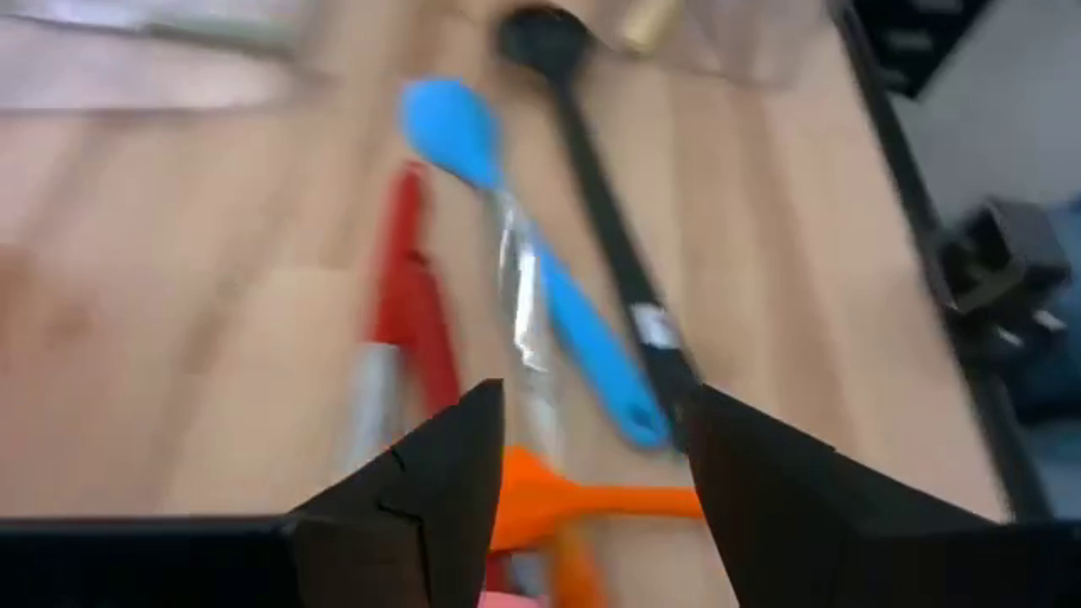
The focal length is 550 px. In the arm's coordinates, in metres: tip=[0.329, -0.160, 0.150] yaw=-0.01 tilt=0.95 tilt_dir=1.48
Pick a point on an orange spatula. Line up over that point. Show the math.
Orange spatula: pixel (592, 504)
Spot straight below the gripper: (537, 532)
Offset right in the picture ≈ 0.021 m
Offset up in the picture ≈ 0.011 m
Picture right, in the arm's axes = (cos(yaw), sin(yaw)) = (cos(-0.01), sin(-0.01)) = (1.000, -0.010)
Picture up, in the arm's axes = (-sin(yaw), cos(yaw)) = (0.010, 1.000)
Move = offset right × picture right + offset up × picture up = 0.021 × (1.000, -0.010) + 0.011 × (0.010, 1.000) = (0.021, 0.011) m
Target = tip + move = (0.329, -0.160) + (0.021, 0.011) = (0.350, -0.149) m
Distance to move = √(0.021² + 0.011²) = 0.024 m
Lined up before the move (within 0.02 m)? 0.024 ≥ 0.02, so no
